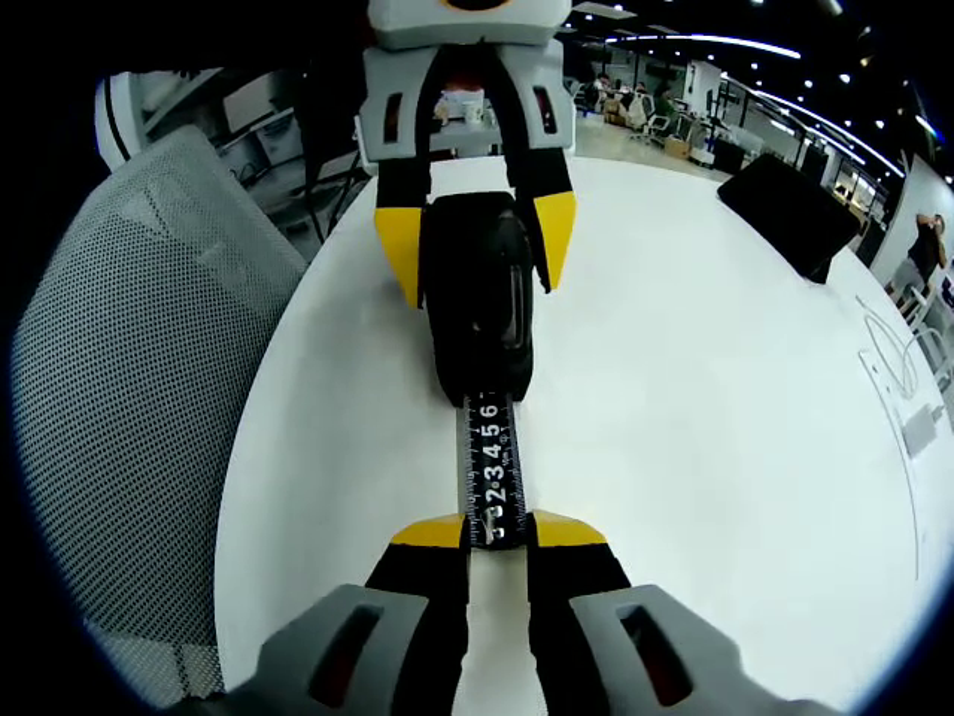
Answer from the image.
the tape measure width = 23mm
